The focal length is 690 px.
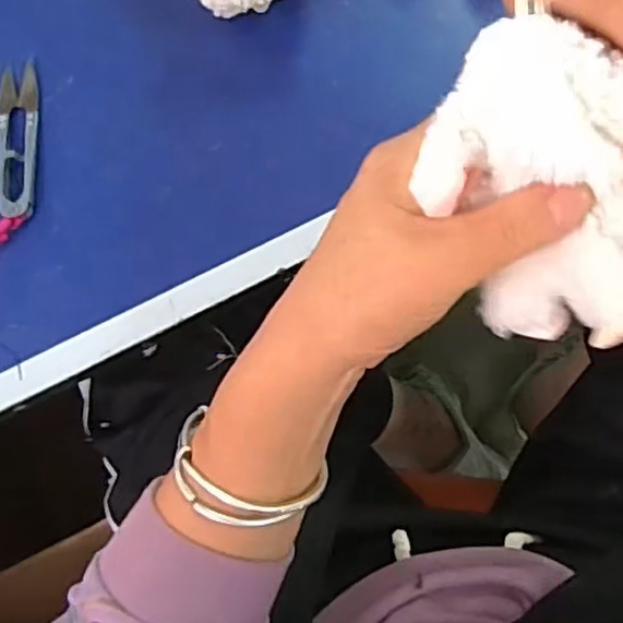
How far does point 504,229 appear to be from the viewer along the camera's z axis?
0.238 metres

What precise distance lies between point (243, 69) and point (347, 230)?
0.666ft

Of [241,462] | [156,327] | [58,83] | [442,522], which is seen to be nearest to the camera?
[241,462]

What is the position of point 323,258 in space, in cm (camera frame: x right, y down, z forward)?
(0.5, -2.2, 26.9)

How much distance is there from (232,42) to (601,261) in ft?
0.928

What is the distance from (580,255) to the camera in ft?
0.797

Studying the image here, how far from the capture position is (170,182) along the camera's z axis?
15.95 inches

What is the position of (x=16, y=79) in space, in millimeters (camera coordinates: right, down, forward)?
(-181, -145, 429)

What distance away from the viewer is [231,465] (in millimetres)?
291

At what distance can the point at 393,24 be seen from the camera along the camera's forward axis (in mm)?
404

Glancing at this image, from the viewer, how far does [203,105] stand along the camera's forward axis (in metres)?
0.416

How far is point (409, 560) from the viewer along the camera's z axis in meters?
0.412

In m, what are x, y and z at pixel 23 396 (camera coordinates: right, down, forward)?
(-0.153, 0.044, 0.385)

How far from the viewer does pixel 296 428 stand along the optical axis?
293mm

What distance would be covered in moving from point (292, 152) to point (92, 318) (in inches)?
5.78

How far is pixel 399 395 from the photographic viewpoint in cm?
71.1

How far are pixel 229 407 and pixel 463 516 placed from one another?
0.268 m

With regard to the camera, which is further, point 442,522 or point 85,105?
point 442,522

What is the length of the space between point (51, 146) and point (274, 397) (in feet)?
0.770

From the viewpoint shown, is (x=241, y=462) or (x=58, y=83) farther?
(x=58, y=83)

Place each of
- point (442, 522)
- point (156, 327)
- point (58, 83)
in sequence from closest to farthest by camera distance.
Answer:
point (156, 327) < point (58, 83) < point (442, 522)

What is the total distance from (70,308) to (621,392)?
367 millimetres
